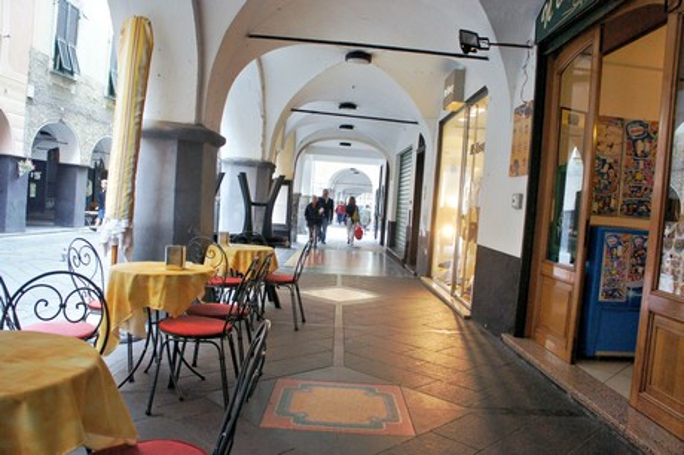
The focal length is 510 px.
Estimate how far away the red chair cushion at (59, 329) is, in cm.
284.8
